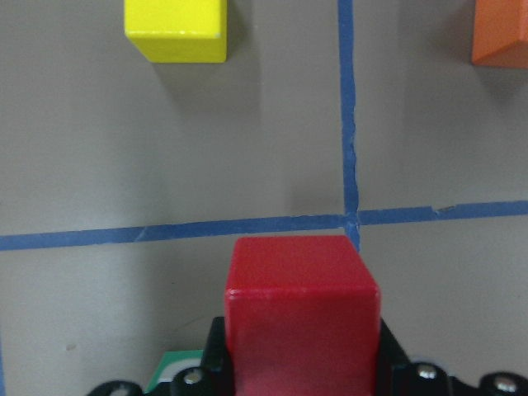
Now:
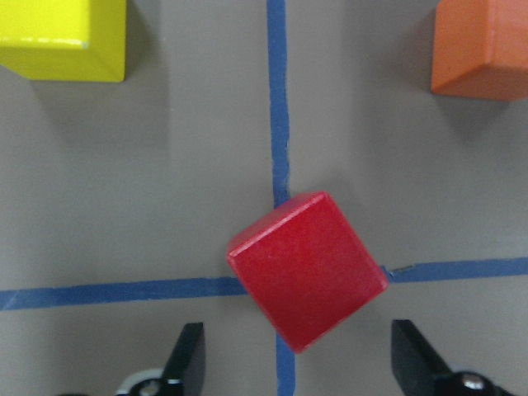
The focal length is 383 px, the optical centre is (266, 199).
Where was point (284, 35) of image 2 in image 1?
[351, 20]
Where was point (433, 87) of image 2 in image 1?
[473, 60]
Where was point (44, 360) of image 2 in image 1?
[168, 279]
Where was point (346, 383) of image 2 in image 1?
[399, 299]
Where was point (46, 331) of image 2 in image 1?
[169, 257]
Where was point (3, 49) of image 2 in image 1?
[155, 39]
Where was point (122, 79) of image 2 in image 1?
[225, 60]
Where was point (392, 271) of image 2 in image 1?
[437, 210]
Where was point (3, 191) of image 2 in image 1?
[135, 150]
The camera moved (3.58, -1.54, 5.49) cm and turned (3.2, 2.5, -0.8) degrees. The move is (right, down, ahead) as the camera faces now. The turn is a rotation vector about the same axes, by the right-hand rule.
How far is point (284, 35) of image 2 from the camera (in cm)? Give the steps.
Match in image 1: (351, 20)
Lens distortion: small
Without the rotation = (351, 20) rotated by (-3.2, -2.5, 0.8) degrees = (334, 48)
Disparity in x = 334 - 284 = 50 px
Pixels from centre = 334 - 266 = 68 px
Depth = (focal length * move right - pixels from centre * move ahead) / disparity = (383 * 3.58 - 68 * 5.49) / 50 = (1371.14 - 373.32) / 50 = 997.82 / 50 = 20.0 cm
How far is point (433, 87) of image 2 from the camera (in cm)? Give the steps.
Match in image 1: (473, 60)
Lens distortion: small
Without the rotation = (473, 60) rotated by (-3.2, -2.5, 0.8) degrees = (450, 89)
Disparity in x = 450 - 433 = 17 px
Pixels from centre = 450 - 266 = 184 px
Depth = (focal length * move right - pixels from centre * move ahead) / disparity = (383 * 3.58 - 184 * 5.49) / 17 = (1371.14 - 1010.16) / 17 = 360.98 / 17 = 21.2 cm
